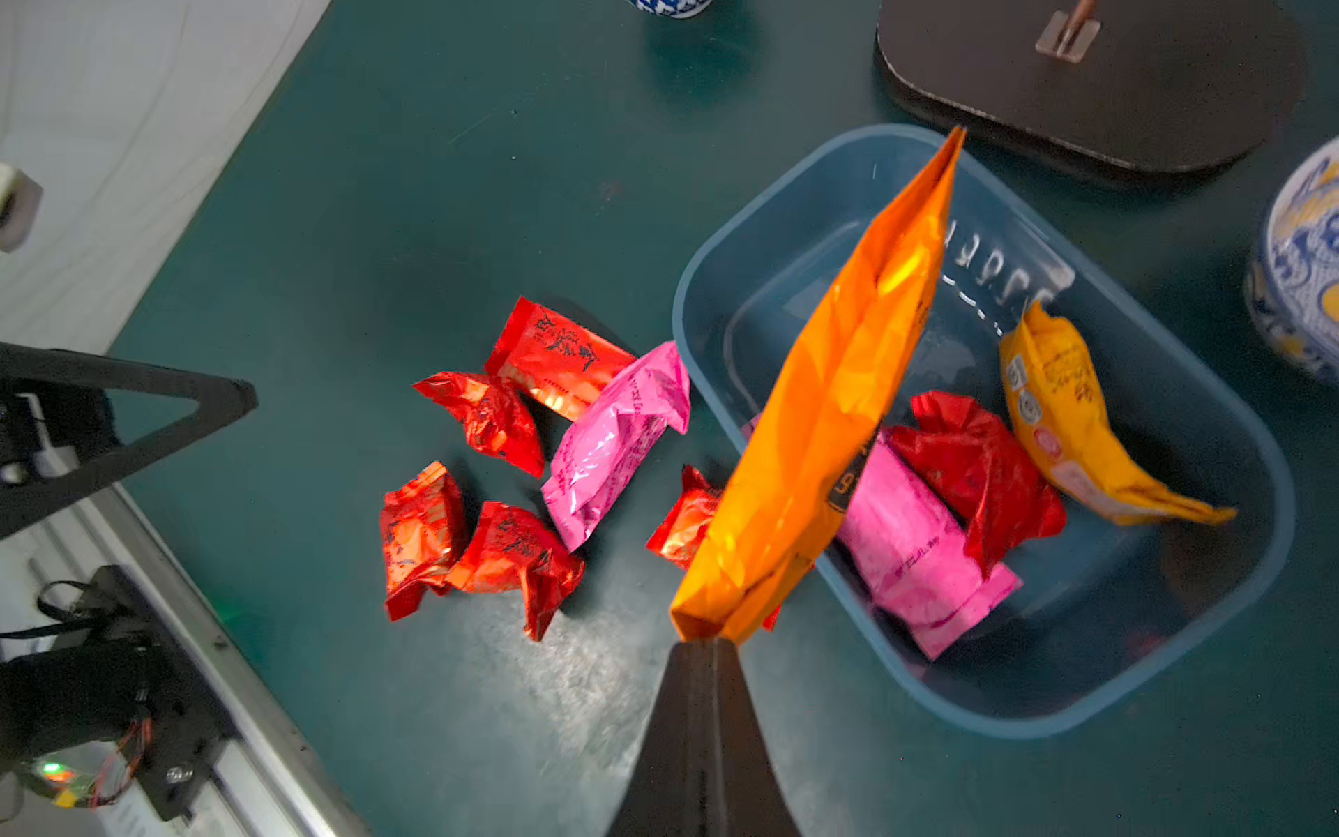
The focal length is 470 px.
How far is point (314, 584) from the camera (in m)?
0.351
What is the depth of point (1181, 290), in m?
0.253
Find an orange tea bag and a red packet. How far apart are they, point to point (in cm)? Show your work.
Orange tea bag: at (741, 579), depth ≈ 9.0 cm
Red packet: at (560, 361), depth ≈ 31.4 cm
Difference in the image plane ≈ 10.8 cm
Depth difference = 31.4 - 9.0 = 22.4 cm
Distance = √(difference in the image plane² + depth difference²) = √(10.8² + 22.4²) = 24.9 cm
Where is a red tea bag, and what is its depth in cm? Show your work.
Location: (513, 556)
Edges: (473, 537), (565, 598)
Size in pixels = √((565 - 473)² + (598 - 537)²) = 110 px
Actual size ≈ 6.4 cm
Depth = focal length · actual size / size in pixels = 470 · 6.4 / 110 = 27.3 cm
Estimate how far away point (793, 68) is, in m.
0.349
